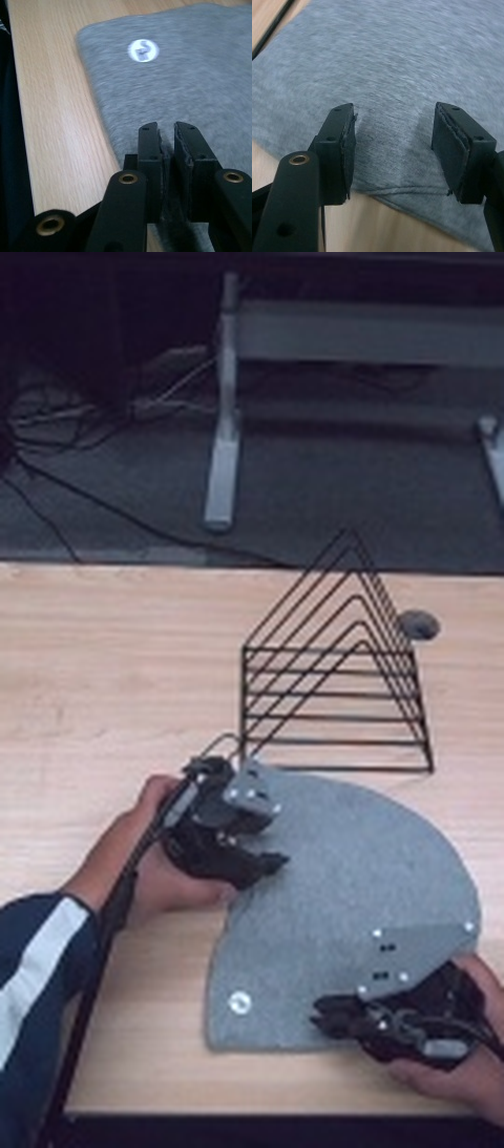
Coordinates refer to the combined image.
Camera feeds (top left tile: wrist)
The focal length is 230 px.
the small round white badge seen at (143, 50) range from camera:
19.9 cm
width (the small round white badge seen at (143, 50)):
2.7 cm
